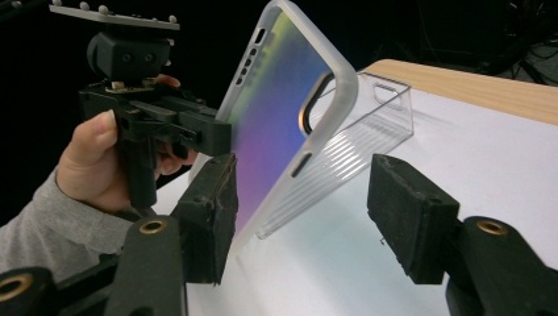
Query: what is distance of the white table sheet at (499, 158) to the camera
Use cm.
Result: About 30.3 centimeters.
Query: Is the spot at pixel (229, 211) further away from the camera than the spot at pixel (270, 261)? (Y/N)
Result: N.
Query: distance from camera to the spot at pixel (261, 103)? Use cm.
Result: About 15.0 centimeters.
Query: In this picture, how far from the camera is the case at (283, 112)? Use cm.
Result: About 13.3 centimeters.
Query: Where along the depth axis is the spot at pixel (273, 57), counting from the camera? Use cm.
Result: About 14.2 centimeters.
